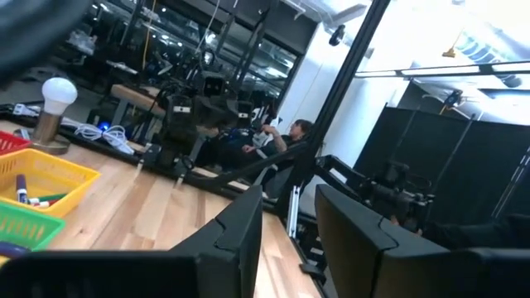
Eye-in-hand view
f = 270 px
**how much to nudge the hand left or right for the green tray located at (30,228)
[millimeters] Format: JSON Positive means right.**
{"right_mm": -274}

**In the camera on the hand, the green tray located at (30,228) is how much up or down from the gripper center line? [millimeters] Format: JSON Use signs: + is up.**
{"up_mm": -126}

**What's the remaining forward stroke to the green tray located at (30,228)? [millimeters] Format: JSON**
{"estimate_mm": 151}

